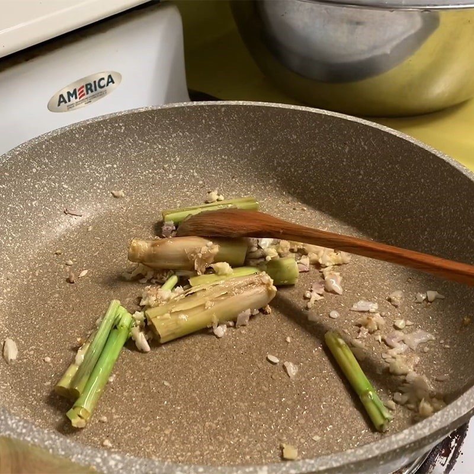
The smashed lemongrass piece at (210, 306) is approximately 22 millimeters in width.
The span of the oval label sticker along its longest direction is 50 millimeters.
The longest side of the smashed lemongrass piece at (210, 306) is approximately 71 millimeters.
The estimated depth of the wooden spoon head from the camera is 478 millimeters.
